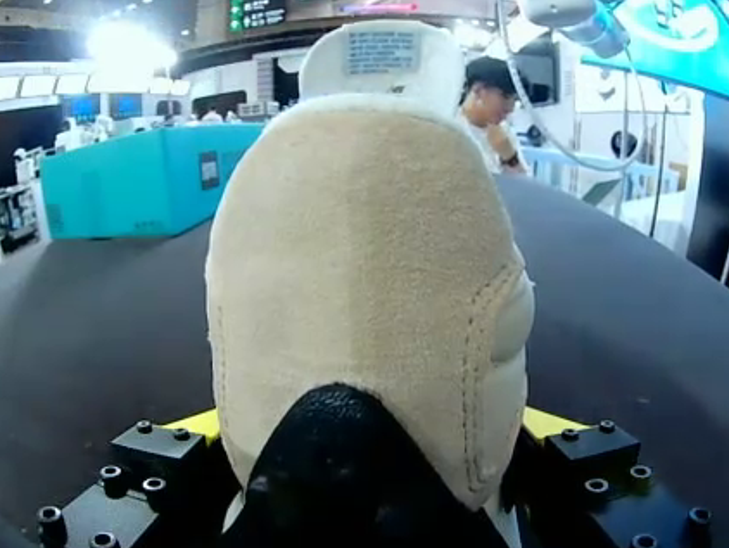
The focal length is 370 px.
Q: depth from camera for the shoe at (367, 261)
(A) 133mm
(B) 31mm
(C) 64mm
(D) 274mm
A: C
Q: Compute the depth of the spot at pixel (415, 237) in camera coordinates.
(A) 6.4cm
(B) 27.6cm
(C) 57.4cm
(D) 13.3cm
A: A
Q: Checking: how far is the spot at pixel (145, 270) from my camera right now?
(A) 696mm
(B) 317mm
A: B
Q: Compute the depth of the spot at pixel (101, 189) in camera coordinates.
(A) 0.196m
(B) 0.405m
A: B
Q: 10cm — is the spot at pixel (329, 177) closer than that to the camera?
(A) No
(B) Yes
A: B
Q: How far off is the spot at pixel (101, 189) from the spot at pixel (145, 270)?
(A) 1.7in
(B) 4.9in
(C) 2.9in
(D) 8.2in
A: D
